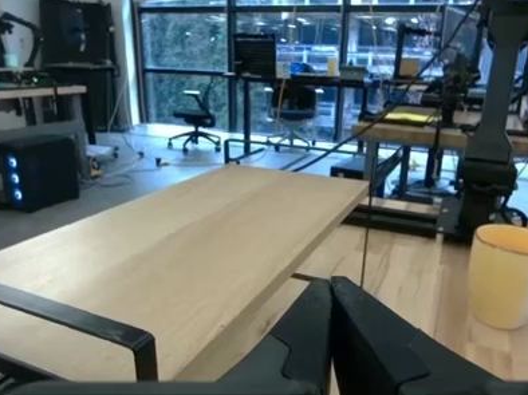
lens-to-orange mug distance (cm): 46.4
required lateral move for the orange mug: right
